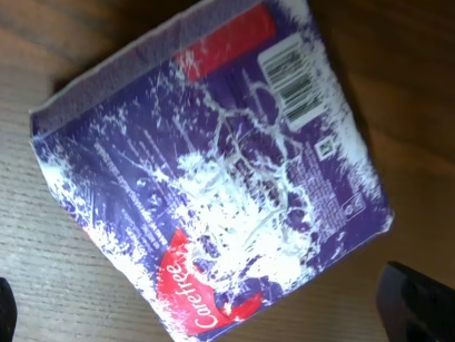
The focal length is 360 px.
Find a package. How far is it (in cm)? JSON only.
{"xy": [200, 148], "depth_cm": 13.4}
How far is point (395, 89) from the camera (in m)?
0.205
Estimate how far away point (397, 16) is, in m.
0.192
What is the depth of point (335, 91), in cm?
14.1
